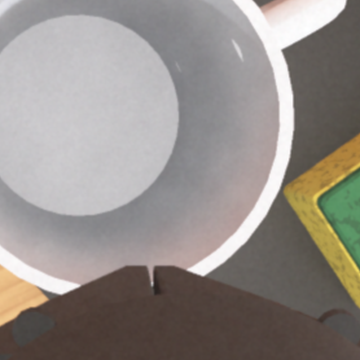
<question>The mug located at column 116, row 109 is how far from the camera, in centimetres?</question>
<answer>Approximately 25.0 centimetres.</answer>
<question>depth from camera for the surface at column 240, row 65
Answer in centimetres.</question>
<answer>Somewhere near 17.3 centimetres.</answer>
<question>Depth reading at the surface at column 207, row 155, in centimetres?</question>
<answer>20.8 centimetres.</answer>
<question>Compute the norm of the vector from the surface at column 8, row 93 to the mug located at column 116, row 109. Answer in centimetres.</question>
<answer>My estimate is 3.9 centimetres.</answer>
